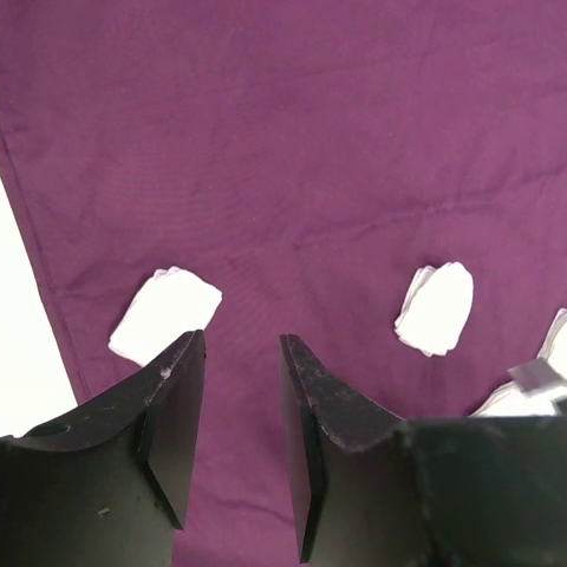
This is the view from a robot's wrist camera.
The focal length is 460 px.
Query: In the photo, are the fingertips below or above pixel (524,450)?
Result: above
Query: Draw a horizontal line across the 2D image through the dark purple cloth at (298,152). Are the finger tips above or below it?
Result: below
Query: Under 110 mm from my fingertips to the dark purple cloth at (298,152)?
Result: no
